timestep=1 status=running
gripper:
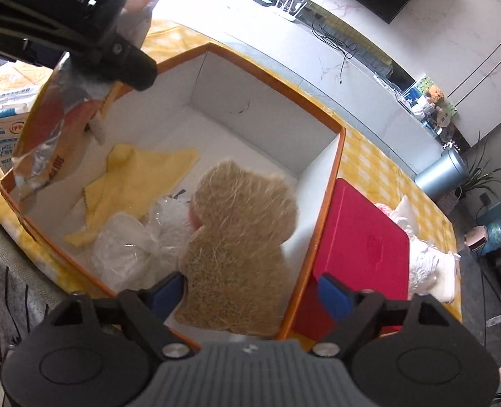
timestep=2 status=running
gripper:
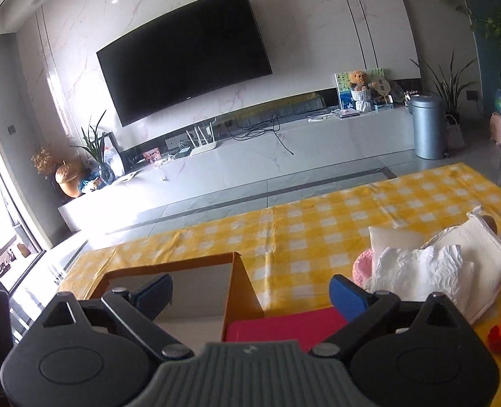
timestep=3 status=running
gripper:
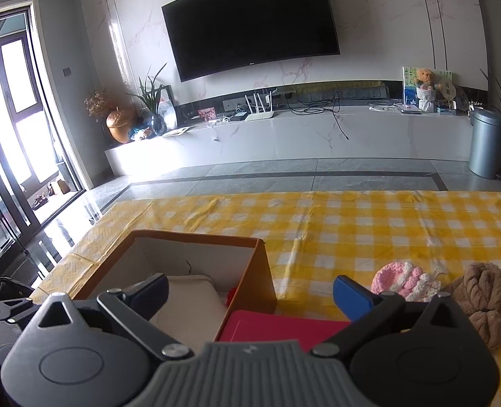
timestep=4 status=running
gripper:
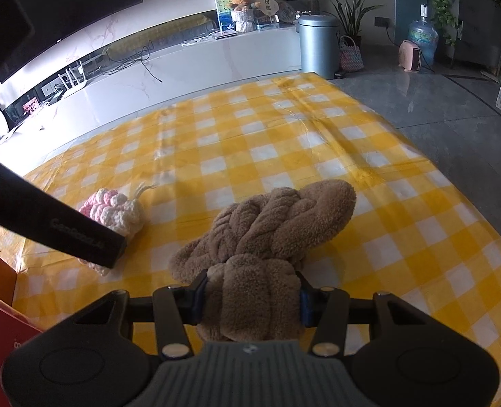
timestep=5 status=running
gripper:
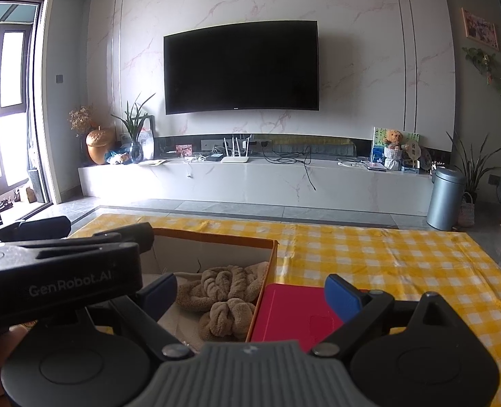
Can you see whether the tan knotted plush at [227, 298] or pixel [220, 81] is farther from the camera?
pixel [220, 81]
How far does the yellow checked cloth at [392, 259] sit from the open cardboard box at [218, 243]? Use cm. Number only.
36.3
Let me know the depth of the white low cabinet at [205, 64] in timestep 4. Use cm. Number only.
134.9
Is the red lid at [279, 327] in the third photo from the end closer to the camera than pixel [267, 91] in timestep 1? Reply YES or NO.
YES
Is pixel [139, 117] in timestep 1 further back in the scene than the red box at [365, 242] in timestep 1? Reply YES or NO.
YES
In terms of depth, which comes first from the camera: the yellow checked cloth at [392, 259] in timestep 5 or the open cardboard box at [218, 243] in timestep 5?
open cardboard box
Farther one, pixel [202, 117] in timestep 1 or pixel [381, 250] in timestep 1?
pixel [202, 117] in timestep 1
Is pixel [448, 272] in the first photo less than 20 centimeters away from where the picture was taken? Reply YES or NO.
NO
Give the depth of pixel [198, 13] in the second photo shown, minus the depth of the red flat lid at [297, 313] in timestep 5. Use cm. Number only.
111.1
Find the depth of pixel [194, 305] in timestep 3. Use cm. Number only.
32.2
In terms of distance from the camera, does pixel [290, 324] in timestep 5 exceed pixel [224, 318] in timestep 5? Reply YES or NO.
NO
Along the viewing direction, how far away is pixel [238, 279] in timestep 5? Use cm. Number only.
31.9
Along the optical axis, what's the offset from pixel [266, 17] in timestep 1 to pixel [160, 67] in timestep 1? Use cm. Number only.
-109.7
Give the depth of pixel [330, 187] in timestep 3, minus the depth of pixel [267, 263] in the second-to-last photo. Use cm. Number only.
119.9
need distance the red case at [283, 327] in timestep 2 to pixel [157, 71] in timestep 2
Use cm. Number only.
182.1
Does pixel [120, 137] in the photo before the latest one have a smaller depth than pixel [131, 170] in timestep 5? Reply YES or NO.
YES
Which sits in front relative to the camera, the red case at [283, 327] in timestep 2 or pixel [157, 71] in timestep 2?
red case at [283, 327] in timestep 2
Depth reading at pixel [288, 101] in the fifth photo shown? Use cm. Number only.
167.1
